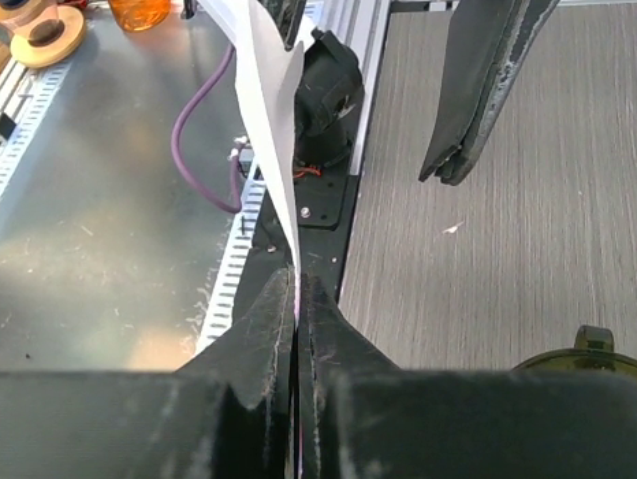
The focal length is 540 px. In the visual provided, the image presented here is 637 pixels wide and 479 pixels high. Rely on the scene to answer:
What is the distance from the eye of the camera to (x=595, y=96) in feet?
1.859

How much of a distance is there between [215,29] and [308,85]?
1.150ft

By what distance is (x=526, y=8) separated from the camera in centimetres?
13.6

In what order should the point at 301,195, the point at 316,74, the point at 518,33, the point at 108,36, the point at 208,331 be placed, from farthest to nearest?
the point at 108,36
the point at 301,195
the point at 208,331
the point at 316,74
the point at 518,33

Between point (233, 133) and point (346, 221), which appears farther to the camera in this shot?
point (233, 133)

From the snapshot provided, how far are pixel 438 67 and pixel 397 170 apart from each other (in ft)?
0.503

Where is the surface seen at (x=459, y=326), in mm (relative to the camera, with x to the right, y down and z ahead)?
(126, 77, 482)

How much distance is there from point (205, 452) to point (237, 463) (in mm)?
13

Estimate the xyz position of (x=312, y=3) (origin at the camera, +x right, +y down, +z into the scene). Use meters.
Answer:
(-0.009, -0.328, 0.730)

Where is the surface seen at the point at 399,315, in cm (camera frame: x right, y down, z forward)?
(7.5, 7.0, 49.8)

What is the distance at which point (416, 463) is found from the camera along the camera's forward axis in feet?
0.103

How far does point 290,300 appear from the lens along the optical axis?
0.394ft

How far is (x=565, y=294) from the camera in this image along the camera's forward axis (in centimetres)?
47.6

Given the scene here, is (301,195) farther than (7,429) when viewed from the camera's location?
Yes

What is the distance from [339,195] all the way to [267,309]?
1.502ft

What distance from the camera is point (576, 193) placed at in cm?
51.9

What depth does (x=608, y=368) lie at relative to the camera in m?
0.256

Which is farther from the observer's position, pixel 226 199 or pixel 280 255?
pixel 226 199

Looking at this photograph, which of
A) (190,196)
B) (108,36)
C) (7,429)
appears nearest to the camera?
(7,429)

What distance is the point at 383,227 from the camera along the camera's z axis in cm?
54.5

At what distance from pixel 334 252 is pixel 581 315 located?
230 mm

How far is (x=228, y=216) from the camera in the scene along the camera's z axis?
23.25 inches

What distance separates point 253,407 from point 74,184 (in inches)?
27.33
